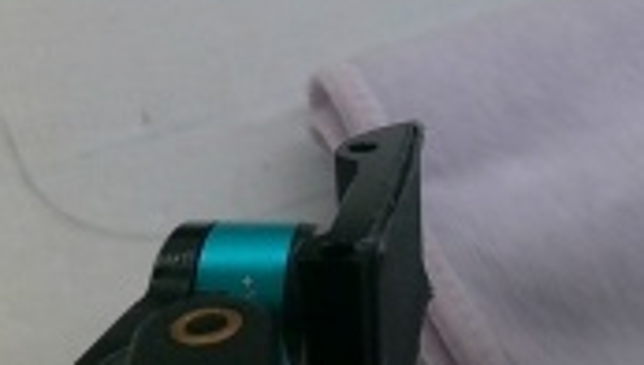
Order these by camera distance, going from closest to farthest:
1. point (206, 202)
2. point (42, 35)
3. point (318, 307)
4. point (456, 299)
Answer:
point (318, 307) < point (456, 299) < point (206, 202) < point (42, 35)

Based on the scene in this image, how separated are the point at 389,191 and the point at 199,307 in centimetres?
2.2

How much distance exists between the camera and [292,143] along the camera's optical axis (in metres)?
0.16

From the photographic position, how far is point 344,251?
0.247ft

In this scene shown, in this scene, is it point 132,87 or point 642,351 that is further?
point 132,87

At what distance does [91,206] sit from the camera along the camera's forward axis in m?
0.15

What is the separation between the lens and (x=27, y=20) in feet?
0.57

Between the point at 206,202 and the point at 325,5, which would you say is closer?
the point at 206,202

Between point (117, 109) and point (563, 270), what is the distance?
0.09 meters

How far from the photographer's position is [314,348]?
7.7 centimetres

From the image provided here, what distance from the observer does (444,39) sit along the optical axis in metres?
0.17

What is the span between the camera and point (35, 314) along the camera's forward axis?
0.14m

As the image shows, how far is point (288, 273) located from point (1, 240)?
0.08 meters

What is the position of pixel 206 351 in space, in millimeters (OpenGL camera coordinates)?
(-9, -14, -69)

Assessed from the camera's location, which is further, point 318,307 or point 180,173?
point 180,173

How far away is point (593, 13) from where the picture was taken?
17.5 cm

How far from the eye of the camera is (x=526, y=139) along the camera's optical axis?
0.511 ft

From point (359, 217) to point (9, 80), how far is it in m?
0.11

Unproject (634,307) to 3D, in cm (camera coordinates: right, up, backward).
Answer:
(5.0, -2.0, -12.4)

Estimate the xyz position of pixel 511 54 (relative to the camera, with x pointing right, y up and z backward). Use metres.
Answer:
(0.040, 0.027, -0.167)

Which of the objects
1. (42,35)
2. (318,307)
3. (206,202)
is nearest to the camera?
(318,307)

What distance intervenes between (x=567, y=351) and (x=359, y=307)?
0.06 metres

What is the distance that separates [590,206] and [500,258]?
0.02 meters
